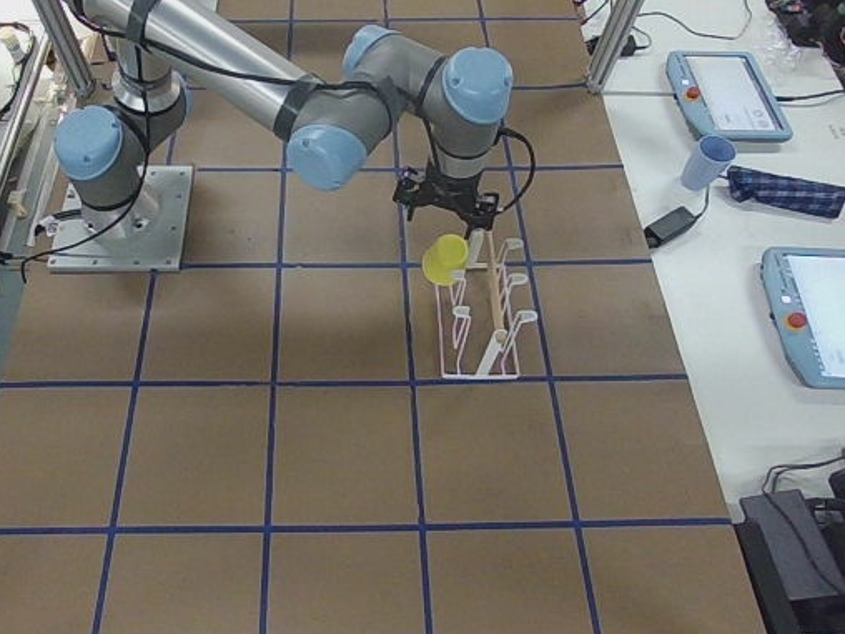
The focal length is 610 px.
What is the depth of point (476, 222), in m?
0.895
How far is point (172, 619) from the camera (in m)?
0.887
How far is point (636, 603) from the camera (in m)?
0.891
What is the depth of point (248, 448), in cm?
100.7
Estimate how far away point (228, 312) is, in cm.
113.7
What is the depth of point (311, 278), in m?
1.160
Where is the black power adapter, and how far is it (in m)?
(676, 220), 1.296 m
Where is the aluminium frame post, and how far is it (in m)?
(617, 35), 1.273 m
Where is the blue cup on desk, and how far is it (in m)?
(709, 157), 1.298 m
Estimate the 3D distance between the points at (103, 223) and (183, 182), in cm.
19.6
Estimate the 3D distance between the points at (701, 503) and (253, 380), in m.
0.742
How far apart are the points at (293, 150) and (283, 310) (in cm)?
52.1
